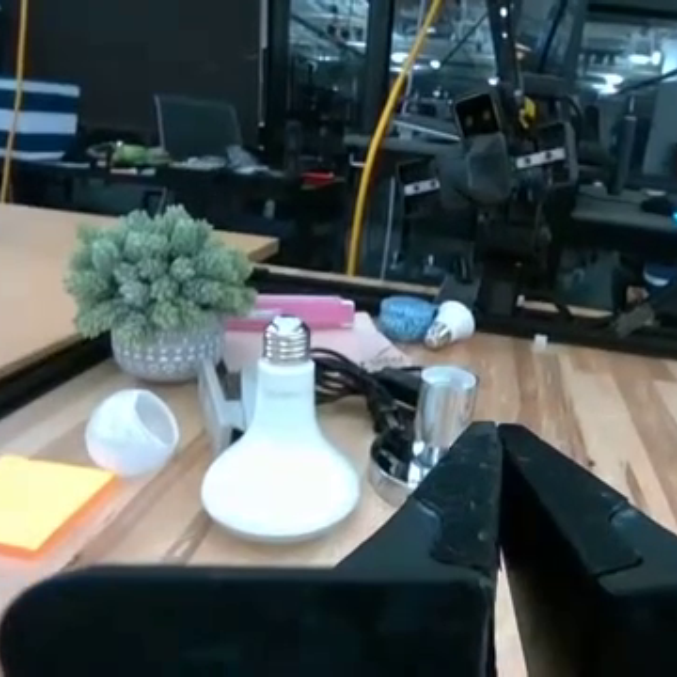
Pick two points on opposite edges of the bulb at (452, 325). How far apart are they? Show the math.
True size ≈ 5.4 cm
Endpoints: (443, 346), (462, 305)
Size in the image = sqrt((462 - 443)^2 + (346 - 305)^2) = 45 px
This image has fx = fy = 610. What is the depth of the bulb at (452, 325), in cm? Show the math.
Distance = focal length * true size / size in the image = 610 * 5.4 / 45 = 73.2 cm
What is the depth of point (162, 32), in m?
3.08
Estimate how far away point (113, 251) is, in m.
0.47
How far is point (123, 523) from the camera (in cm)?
35.5
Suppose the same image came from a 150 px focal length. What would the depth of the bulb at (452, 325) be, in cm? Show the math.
Distance = focal length * true size / size in the image = 150 * 5.4 / 45 = 18.0 cm
